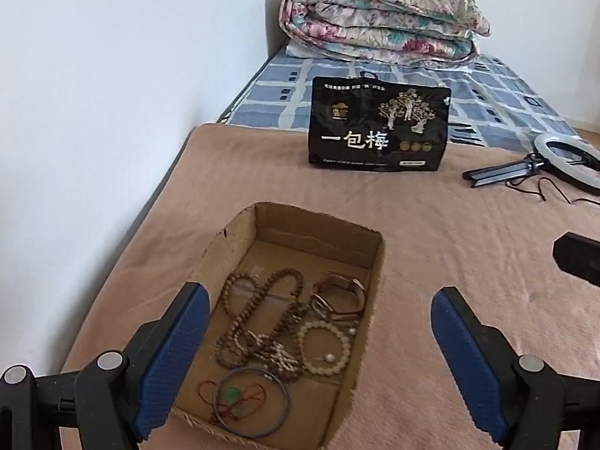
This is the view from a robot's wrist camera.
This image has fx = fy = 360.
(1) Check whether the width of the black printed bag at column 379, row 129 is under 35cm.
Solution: Yes.
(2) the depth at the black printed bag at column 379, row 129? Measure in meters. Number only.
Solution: 0.575
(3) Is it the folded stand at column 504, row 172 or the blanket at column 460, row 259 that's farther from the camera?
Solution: folded stand
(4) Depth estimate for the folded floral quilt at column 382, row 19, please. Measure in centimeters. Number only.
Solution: 109.9
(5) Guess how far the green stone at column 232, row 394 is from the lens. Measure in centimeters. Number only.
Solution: 28.9
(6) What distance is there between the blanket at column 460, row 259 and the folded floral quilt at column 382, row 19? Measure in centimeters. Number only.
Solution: 94.9
